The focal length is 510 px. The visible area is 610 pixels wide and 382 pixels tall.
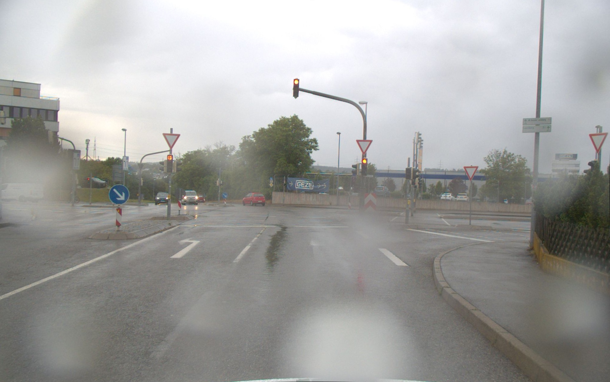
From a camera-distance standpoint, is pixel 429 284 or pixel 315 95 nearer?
pixel 429 284

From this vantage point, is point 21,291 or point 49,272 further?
point 49,272

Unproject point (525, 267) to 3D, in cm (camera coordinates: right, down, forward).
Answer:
(433, 152, 1032)

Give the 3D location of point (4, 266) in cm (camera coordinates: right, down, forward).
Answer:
(-589, 144, 988)

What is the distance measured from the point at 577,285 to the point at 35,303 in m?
7.85

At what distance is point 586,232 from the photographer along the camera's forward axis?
8007mm

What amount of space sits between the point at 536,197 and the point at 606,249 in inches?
140

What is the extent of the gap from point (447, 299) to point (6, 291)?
20.9ft

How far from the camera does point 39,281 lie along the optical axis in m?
8.23

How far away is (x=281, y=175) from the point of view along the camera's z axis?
71981mm

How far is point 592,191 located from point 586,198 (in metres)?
0.23

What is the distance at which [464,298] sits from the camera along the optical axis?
22.7 feet

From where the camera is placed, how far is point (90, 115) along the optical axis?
50.4 ft

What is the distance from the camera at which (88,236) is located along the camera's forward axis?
15693mm

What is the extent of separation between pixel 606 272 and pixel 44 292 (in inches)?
319

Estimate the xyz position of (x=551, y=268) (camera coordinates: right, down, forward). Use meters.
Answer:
(4.37, 1.38, 9.29)

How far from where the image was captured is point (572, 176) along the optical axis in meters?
9.94

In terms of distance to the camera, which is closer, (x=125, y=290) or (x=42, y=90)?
(x=125, y=290)

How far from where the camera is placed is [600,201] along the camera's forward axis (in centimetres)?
842

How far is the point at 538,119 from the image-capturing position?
15346 millimetres

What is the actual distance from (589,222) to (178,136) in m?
19.8

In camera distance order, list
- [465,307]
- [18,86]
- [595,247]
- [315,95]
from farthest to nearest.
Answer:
[18,86], [315,95], [595,247], [465,307]

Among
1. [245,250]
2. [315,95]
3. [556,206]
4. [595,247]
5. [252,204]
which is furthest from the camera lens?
[252,204]
